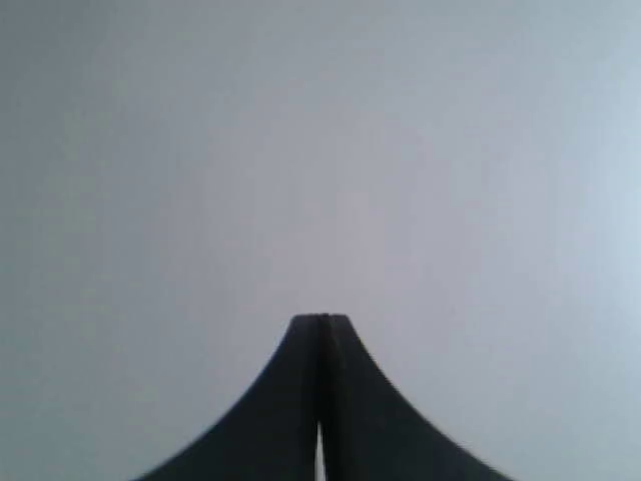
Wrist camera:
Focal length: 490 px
Question: Depth reading at the surface at (x=45, y=132)?
a: 46.8 cm b: 23.7 cm c: 92.4 cm d: 12.0 cm
Answer: a: 46.8 cm

Question: Depth reading at the surface at (x=383, y=66)?
a: 46.5 cm b: 211.2 cm c: 99.1 cm d: 450.2 cm
Answer: a: 46.5 cm

Question: Depth reading at the surface at (x=30, y=43)?
a: 46.7 cm b: 31.0 cm c: 105.6 cm d: 70.2 cm
Answer: a: 46.7 cm

Question: Depth reading at the surface at (x=58, y=220)?
a: 15.9 cm b: 27.3 cm c: 46.8 cm d: 80.1 cm
Answer: c: 46.8 cm

Question: Depth reading at the surface at (x=257, y=163)?
a: 77.1 cm b: 28.1 cm c: 127.9 cm d: 46.5 cm
Answer: d: 46.5 cm

Question: Depth reading at the surface at (x=399, y=203)?
a: 46.4 cm b: 93.8 cm
Answer: a: 46.4 cm

Question: the depth at the surface at (x=541, y=270)?
a: 10.6 cm b: 22.1 cm c: 46.3 cm d: 5.0 cm
Answer: c: 46.3 cm

